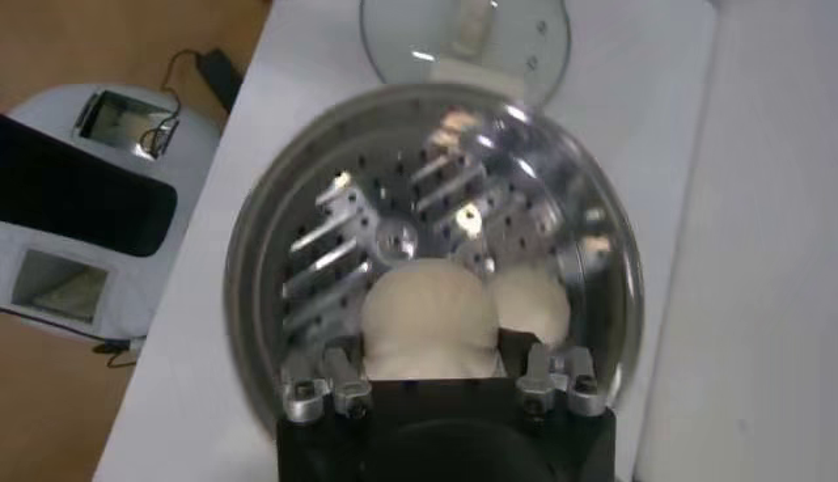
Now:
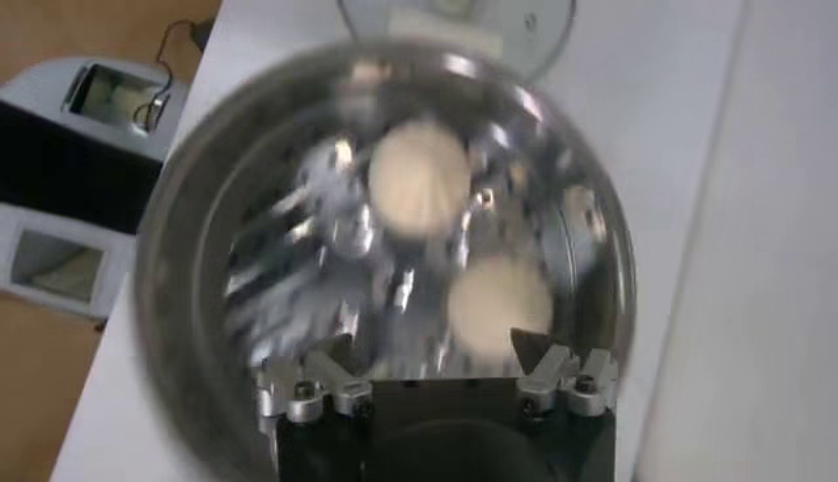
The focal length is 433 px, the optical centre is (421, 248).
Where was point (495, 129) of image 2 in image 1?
[518, 157]
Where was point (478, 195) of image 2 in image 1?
[501, 214]
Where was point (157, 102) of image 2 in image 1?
[164, 128]
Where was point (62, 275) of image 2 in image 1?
[62, 296]
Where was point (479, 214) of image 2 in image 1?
[502, 229]
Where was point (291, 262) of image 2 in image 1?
[340, 274]
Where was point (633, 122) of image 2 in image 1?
[623, 152]
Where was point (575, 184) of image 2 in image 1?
[588, 205]
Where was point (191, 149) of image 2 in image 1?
[270, 174]
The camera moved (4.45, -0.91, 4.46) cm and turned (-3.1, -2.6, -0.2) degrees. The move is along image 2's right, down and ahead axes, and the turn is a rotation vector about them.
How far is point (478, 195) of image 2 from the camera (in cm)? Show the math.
Same point in image 1: (501, 214)
Lens distortion: small
Corrected for the turn = (501, 214) rotated by (3.1, 2.6, 0.2) degrees = (522, 190)
Shift in x = 522 − 478 = 44 px
Pixels from centre = 522 − 421 = 101 px
Depth = (focal length × move right − pixels from centre × move ahead) / shift = (433 × 4.45 − 101 × 4.46) / 44 = (1926.85 − 450.46) / 44 = 1476.39 / 44 = 33.6 cm
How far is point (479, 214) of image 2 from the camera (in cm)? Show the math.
Same point in image 1: (502, 229)
Lens distortion: small
Corrected for the turn = (502, 229) rotated by (3.1, 2.6, 0.2) degrees = (523, 205)
Shift in x = 523 − 479 = 44 px
Pixels from centre = 523 − 421 = 102 px
Depth = (focal length × move right − pixels from centre × move ahead) / shift = (433 × 4.45 − 102 × 4.46) / 44 = (1926.85 − 454.92) / 44 = 1471.93 / 44 = 33.5 cm
